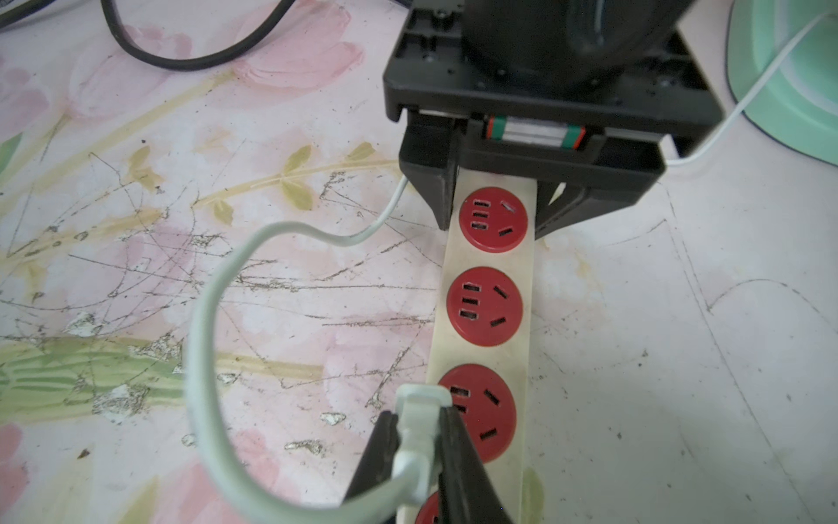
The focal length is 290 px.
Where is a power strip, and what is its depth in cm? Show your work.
Pixel: (504, 357)
Edges: (431, 342), (529, 347)
Size in pixels = √((529 - 431)² + (347 - 342)²) = 98 px
Actual size ≈ 4.8 cm
Depth = focal length · actual size / size in pixels = 290 · 4.8 / 98 = 14.2 cm
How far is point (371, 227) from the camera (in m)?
0.20
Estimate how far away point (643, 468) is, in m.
0.15
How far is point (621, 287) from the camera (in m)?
0.18
